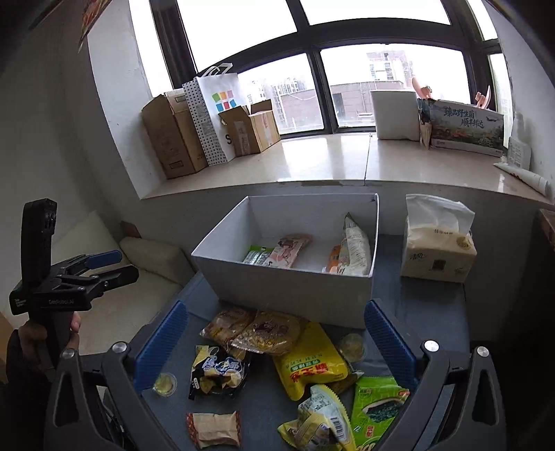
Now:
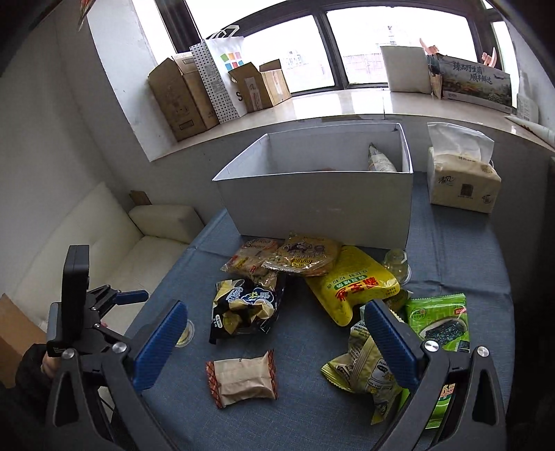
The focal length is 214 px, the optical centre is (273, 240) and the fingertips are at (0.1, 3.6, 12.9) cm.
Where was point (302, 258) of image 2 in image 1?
[266, 339]
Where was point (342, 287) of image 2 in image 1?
[296, 370]
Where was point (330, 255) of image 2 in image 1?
[292, 337]
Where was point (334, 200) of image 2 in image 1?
[298, 290]
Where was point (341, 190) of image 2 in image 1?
[305, 284]
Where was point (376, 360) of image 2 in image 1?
[315, 429]
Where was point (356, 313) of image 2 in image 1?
[307, 391]
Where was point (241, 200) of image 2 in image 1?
[218, 275]
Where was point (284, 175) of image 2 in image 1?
[255, 266]
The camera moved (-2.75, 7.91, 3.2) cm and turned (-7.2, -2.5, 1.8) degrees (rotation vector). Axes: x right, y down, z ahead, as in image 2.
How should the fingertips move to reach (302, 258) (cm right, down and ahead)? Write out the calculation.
Same point in image 1: (266, 339)
Lens distortion: too large to triangulate
Depth: about 25.4 cm
Right of the camera = (x - centre x) * depth / focal length = (302 - 273) * 25.4 / 214 = 3.4 cm
Down from the camera = (y - centre y) * depth / focal length = (258 - 240) * 25.4 / 214 = 2.1 cm
From the fingertips = (right, down, depth) - fingertips = (3.4, 2.1, 25.4) - (0.1, 3.6, 12.9) = (3.3, -1.5, 12.5) cm
Between the fingers? no
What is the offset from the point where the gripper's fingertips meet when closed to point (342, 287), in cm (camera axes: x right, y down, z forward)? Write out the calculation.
Same point in image 1: (296, 370)
Lens distortion: too large to triangulate
Depth: about 20.9 cm
Right of the camera: about 7.1 cm
Down from the camera: about 4.9 cm
From the fingertips = (right, down, depth) - fingertips = (7.1, 4.9, 20.9) - (0.1, 3.6, 12.9) = (7.0, 1.3, 8.0) cm
Between the fingers? no
